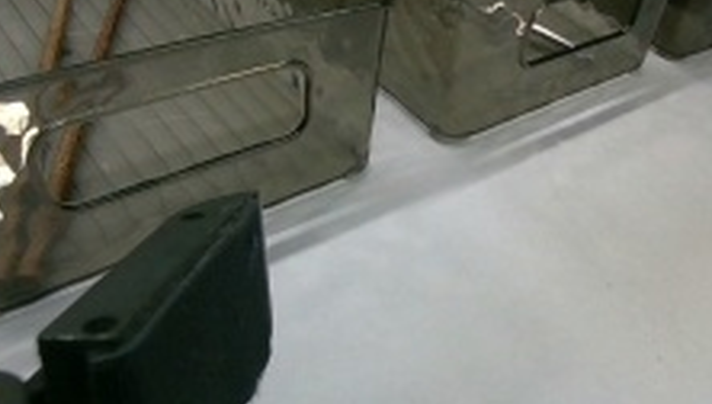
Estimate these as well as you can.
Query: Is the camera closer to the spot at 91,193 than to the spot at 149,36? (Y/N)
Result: Y
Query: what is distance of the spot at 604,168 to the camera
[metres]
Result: The depth is 0.299 meters.
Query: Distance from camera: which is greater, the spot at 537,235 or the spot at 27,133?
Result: It would be the spot at 537,235.
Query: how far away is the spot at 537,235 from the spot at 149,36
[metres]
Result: They're about 0.205 meters apart.
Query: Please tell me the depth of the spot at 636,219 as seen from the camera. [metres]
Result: Roughly 0.275 meters.
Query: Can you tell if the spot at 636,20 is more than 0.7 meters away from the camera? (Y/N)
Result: N
